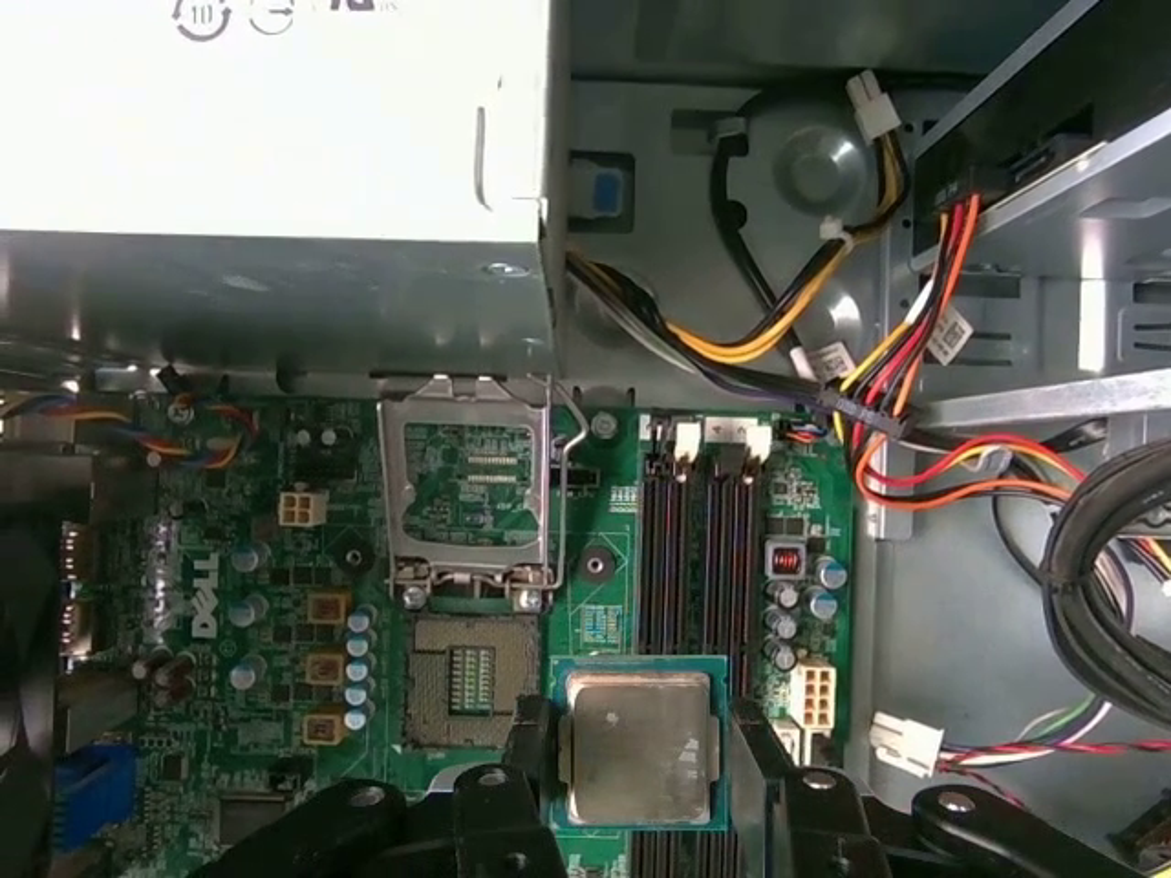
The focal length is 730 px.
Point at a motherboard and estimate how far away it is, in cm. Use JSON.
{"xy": [275, 644], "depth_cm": 22.3}
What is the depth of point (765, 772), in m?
0.117
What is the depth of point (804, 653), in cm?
22.2
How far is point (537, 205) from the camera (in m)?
0.084
